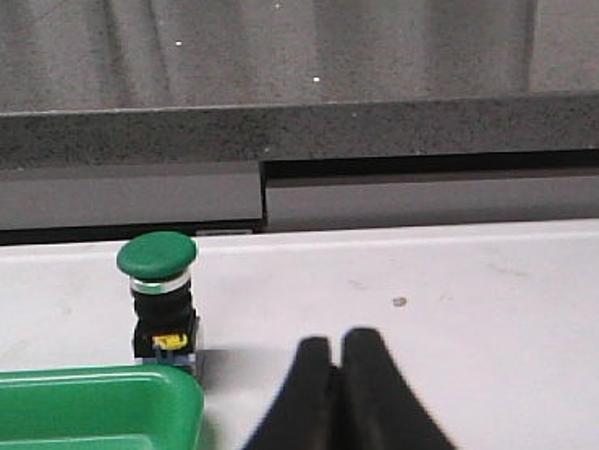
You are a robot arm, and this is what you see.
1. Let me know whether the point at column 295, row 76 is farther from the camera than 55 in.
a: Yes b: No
b
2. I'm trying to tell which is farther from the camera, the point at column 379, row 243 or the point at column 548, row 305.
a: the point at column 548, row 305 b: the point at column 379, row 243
b
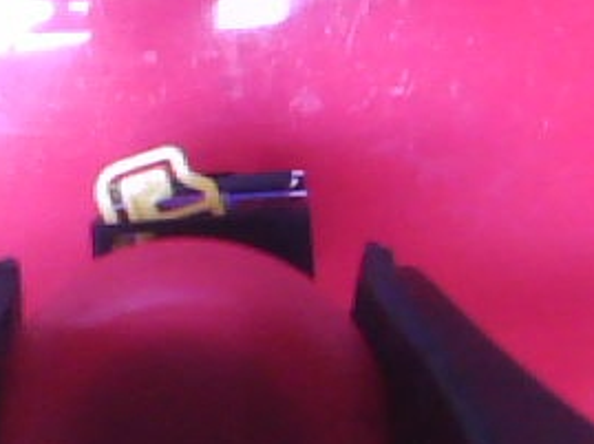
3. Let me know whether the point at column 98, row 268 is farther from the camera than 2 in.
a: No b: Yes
b
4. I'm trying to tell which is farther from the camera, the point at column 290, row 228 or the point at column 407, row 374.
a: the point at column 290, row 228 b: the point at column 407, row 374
a
